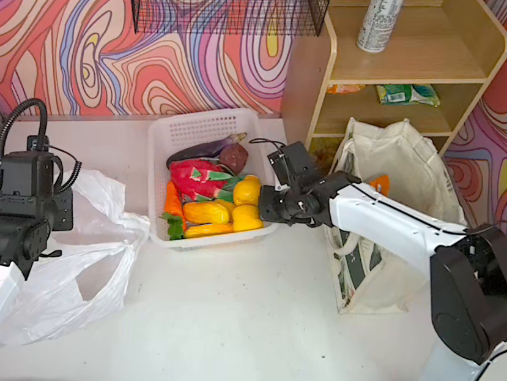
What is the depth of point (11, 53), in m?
1.118
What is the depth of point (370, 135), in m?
0.889
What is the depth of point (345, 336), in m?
0.877
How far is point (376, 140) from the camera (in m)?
0.895
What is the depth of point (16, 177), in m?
0.560
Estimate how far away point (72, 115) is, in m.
1.268
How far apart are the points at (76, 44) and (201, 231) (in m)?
0.559
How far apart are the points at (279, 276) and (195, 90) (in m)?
0.551
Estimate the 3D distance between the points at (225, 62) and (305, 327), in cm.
66.2
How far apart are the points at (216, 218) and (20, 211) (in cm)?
46.1
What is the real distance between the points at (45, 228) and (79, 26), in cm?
65.3
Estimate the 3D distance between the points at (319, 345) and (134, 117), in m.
0.757
